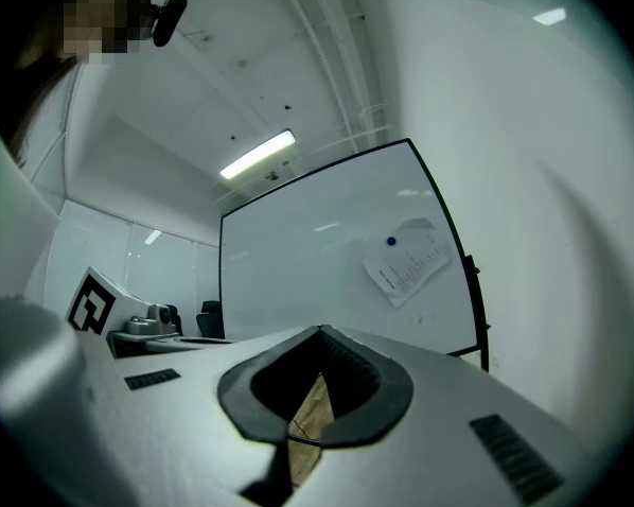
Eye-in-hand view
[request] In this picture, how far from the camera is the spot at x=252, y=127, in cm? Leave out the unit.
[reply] 204.1
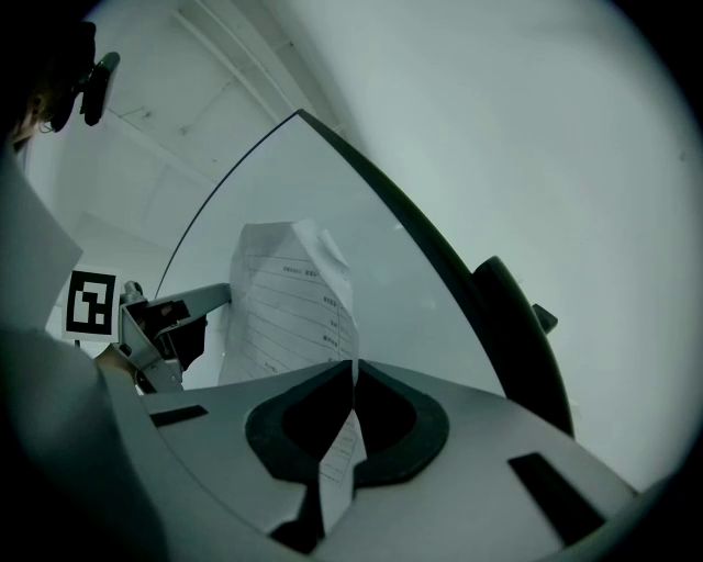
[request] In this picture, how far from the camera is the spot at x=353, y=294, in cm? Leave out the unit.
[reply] 13.5
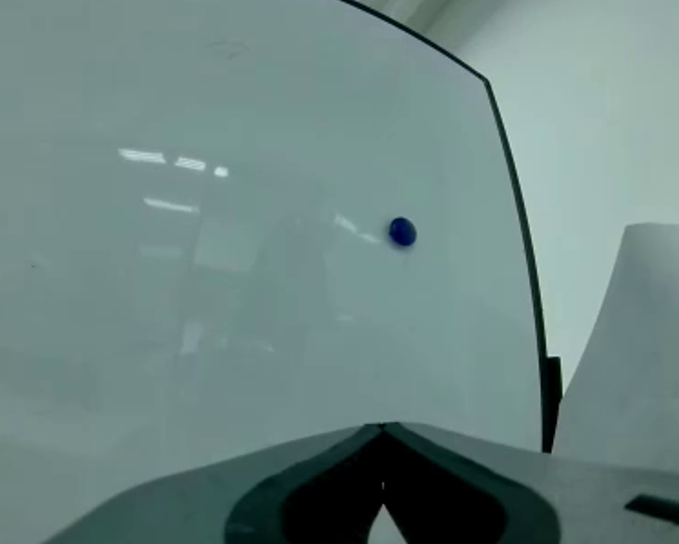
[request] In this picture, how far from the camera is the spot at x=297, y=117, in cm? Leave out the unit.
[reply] 25.5
